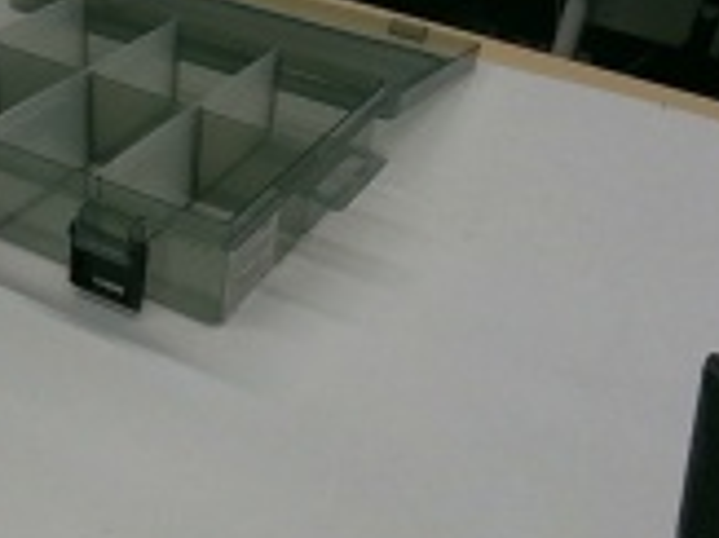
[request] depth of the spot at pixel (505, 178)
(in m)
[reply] 0.421 metres.
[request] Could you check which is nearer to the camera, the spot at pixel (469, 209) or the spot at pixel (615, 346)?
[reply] The spot at pixel (615, 346).
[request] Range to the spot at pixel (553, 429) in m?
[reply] 0.295 metres.
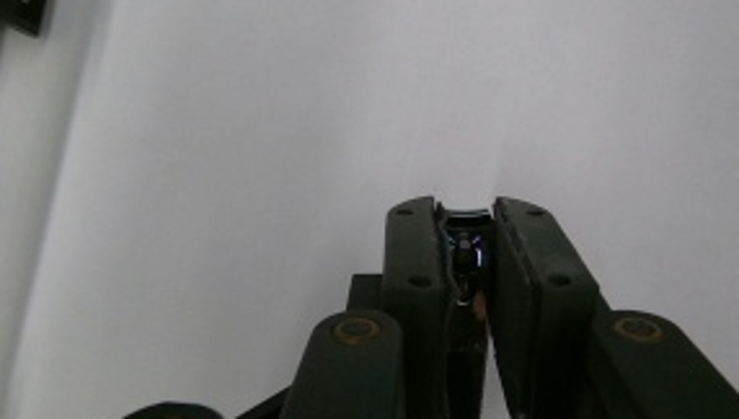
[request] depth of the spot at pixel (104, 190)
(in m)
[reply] 0.149 metres.
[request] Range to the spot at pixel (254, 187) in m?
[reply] 0.146 metres.
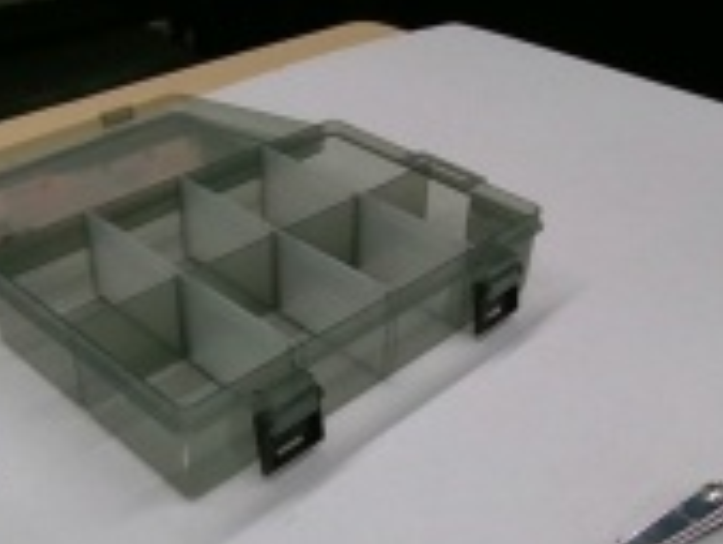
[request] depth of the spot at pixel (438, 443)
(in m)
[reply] 0.335 metres.
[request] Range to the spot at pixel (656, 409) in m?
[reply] 0.357 metres.
